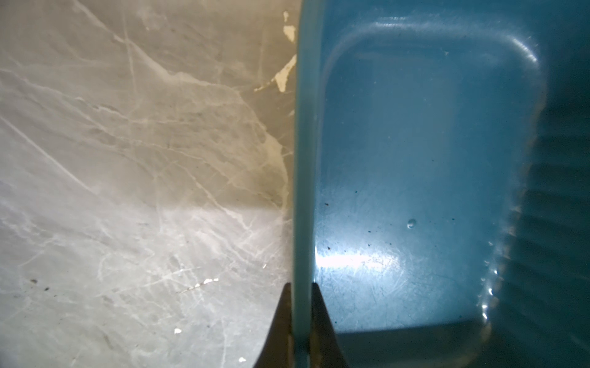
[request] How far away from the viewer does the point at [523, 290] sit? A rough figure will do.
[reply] 14 cm
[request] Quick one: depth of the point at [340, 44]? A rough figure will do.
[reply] 11 cm
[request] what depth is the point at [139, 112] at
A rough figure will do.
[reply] 11 cm
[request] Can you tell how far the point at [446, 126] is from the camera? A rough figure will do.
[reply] 13 cm
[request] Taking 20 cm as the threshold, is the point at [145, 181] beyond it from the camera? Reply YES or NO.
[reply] NO
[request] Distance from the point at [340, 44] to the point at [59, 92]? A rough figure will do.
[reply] 15 cm
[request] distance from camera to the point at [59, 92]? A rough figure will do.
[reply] 11 cm
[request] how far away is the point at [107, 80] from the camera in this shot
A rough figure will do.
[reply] 11 cm
